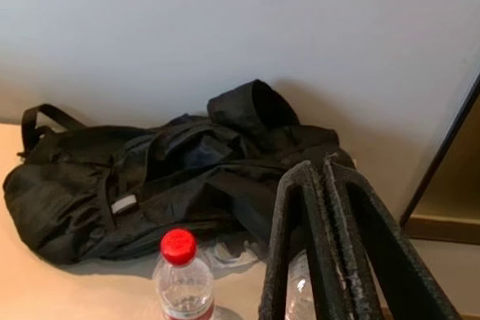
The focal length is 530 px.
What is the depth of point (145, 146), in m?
0.711
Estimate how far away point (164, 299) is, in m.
0.550
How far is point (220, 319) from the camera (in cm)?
68.5
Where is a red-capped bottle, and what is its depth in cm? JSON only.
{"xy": [181, 272], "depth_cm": 50.7}
